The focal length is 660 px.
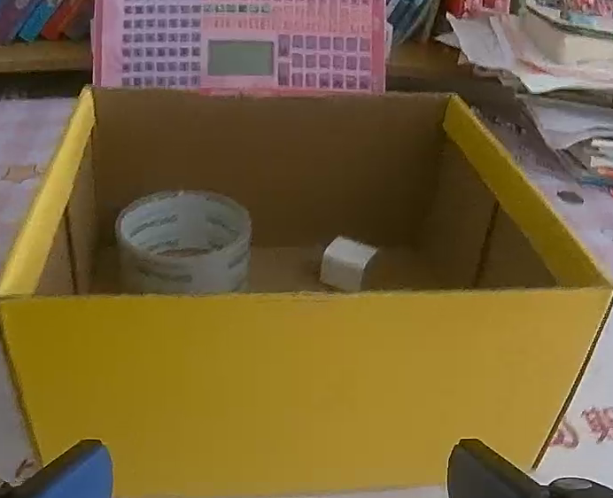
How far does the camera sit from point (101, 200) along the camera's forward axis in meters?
0.42

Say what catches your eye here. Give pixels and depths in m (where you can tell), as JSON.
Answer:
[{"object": "pink keyboard toy", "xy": [242, 4], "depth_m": 0.678}, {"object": "tape roll", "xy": [184, 244]}, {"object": "yellow box", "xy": [299, 377], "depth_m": 0.247}, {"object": "small white cube", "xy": [353, 263], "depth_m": 0.408}]

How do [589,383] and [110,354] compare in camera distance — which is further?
[589,383]

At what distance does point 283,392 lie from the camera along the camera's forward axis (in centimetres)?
25.0

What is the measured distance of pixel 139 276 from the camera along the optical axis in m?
0.37

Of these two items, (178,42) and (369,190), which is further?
(178,42)

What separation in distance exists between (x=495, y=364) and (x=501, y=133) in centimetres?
48.8

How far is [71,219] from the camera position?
32.6 centimetres

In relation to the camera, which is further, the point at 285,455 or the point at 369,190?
the point at 369,190

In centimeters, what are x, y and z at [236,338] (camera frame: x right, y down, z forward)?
(-2.5, 3.1, 23.2)

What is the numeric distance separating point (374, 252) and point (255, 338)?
0.20m

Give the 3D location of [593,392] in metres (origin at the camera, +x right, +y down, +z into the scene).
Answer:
(0.174, 0.084, 0.367)

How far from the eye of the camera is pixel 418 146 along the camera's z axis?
434mm

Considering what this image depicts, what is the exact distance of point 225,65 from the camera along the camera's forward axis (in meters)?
0.69

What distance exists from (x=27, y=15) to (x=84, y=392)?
24.98 inches

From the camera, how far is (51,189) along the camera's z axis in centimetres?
28.5

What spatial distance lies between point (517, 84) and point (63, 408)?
1.718 ft

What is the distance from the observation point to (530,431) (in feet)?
0.95
